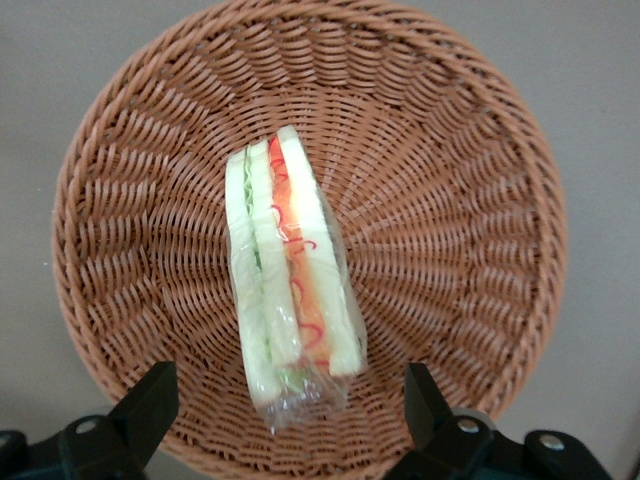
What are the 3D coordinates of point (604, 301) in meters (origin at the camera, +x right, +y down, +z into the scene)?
(0.205, 0.041, 0.280)

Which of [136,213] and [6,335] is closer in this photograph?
[136,213]

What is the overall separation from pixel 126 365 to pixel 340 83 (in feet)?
0.726

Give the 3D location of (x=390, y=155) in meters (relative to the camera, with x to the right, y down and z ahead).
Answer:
(0.044, -0.058, 0.250)

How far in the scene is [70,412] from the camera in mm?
294

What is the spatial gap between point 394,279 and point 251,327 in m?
0.122

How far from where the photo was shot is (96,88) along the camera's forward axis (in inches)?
10.27

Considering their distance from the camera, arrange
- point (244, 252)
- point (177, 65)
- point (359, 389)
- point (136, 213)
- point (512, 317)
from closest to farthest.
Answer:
point (244, 252)
point (177, 65)
point (512, 317)
point (136, 213)
point (359, 389)

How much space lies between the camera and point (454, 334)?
26.3 centimetres

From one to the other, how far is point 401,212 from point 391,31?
106mm

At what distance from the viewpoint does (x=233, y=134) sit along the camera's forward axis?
0.824 feet

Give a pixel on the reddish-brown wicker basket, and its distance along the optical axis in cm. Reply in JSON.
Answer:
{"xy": [470, 200], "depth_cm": 25.1}

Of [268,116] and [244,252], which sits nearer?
[244,252]

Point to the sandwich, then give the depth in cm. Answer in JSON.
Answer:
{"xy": [289, 275], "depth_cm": 17.0}

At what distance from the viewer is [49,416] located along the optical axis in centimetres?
29.4

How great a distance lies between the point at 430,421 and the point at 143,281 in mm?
216

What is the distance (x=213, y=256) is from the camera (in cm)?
26.2

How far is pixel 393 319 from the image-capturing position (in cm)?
26.5

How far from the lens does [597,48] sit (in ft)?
0.840
